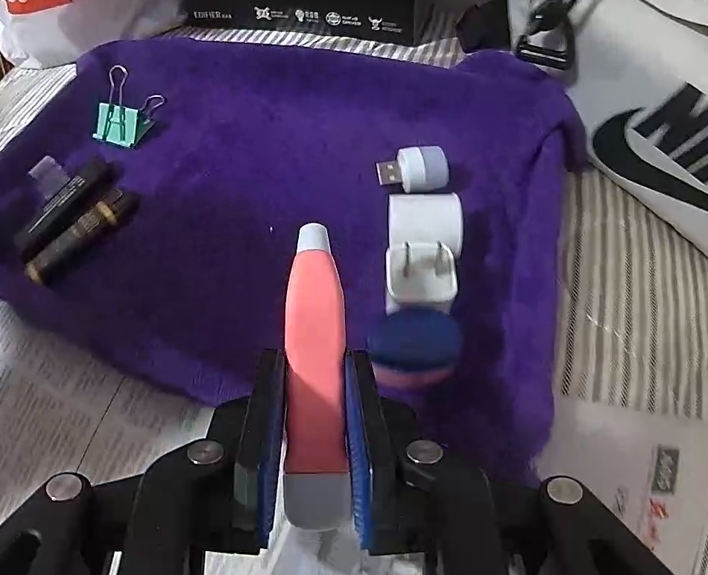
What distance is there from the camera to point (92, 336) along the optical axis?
0.17 m

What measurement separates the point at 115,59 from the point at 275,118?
0.15 m

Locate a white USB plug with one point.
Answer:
(419,167)

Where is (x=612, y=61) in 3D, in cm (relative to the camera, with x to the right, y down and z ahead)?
(13.2, -10.8, 18.1)

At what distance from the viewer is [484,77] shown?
237 mm

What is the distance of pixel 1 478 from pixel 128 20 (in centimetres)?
37.6

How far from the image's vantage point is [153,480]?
0.07m

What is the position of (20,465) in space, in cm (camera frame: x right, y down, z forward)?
(-16.0, 9.3, 16.9)

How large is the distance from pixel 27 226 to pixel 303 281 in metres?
0.21

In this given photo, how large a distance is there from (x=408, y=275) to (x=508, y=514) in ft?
0.39

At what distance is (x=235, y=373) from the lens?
0.19m

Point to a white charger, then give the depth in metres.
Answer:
(419, 278), 0.179 metres

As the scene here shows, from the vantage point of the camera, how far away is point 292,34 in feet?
1.11

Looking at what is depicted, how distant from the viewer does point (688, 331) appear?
19.4 centimetres

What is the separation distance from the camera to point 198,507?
68 millimetres

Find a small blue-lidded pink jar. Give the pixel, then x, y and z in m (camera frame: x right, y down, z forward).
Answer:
(413, 346), at (0.021, 0.021, 0.159)

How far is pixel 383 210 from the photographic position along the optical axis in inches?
9.13

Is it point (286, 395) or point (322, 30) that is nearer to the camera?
point (286, 395)

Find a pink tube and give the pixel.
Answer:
(314, 328)

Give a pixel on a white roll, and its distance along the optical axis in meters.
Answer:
(423,217), 0.197 meters

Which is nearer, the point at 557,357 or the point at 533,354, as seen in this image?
the point at 533,354
